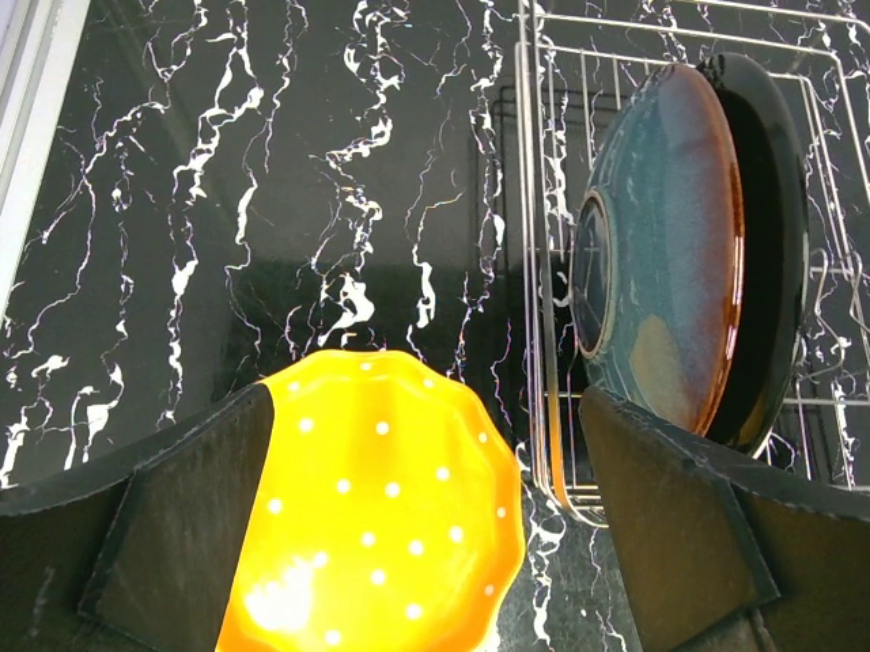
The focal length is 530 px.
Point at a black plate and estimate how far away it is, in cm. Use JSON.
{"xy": [756, 112], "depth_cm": 21.0}
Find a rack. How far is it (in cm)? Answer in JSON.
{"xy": [581, 64], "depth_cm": 48.2}
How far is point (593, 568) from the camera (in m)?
0.366
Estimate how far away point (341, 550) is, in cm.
30.6
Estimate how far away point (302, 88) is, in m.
0.437
